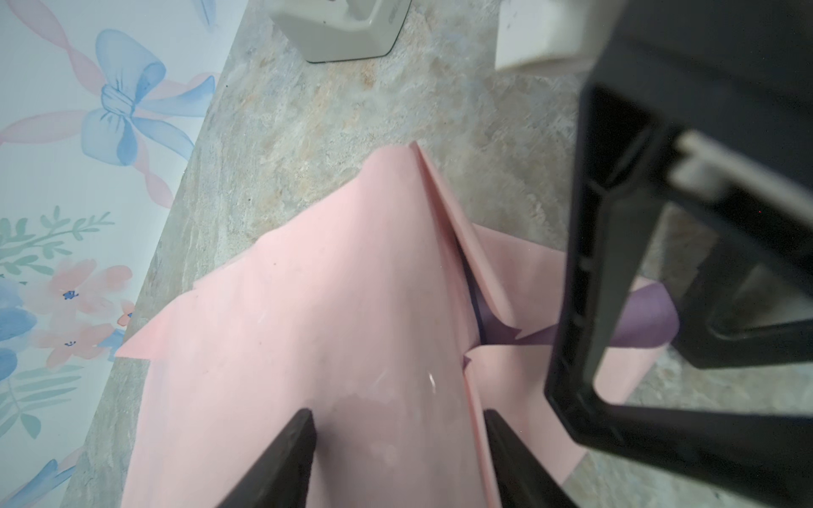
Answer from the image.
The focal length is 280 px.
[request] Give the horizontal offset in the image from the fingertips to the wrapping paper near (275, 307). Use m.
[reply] Just about 0.056 m to the left.
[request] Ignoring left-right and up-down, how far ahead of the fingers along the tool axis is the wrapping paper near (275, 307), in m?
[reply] About 0.042 m along the axis.
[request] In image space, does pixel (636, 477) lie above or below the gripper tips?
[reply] Pixel (636, 477) appears below the gripper tips in the photo.
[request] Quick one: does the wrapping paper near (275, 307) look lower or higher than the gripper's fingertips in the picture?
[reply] The wrapping paper near (275, 307) is higher in the picture.
